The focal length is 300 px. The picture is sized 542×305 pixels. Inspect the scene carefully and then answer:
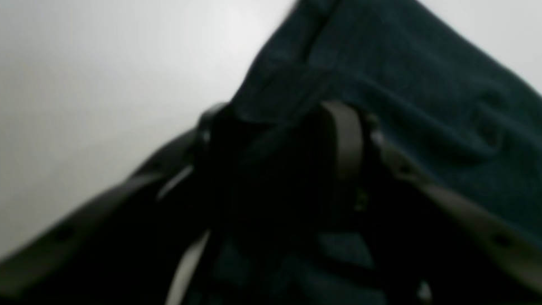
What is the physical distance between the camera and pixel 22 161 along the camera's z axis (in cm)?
9.4

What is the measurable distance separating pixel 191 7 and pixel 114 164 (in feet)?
0.20

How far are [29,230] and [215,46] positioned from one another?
0.280ft

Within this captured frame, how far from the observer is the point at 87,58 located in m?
0.10

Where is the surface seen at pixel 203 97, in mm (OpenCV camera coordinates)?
(-25, -20, 112)

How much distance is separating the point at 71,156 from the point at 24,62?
32 mm

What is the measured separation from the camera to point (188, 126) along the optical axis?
0.361 feet

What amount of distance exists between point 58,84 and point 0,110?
0.68 inches

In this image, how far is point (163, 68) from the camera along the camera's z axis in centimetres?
10.8

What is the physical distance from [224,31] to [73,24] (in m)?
0.05

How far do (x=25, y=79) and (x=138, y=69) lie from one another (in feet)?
0.11

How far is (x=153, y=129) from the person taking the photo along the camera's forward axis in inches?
4.19

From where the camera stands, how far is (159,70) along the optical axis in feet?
0.35

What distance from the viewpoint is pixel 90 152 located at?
100 millimetres

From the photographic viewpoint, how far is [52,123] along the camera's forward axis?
9.7 cm

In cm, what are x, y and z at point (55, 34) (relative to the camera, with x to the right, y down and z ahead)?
(-6.9, -3.8, 9.7)

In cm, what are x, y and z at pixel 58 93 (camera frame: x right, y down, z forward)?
(-6.8, -1.9, 9.7)

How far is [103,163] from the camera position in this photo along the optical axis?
0.10 metres
